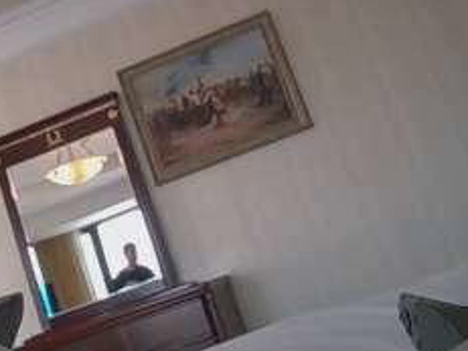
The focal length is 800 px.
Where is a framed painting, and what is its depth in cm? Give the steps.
Location: (213, 100)
Edges: (137, 127), (288, 69)
Apparent size = √((288 − 137)² + (127 − 69)²) = 162 px
Actual size ≈ 77.7 cm
Distance = focal length × actual size / apparent size = 800 × 77.7 / 162 = 383.7 cm
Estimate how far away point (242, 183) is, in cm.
373.2
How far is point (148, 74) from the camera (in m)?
3.887
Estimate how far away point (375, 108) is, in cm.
363.3
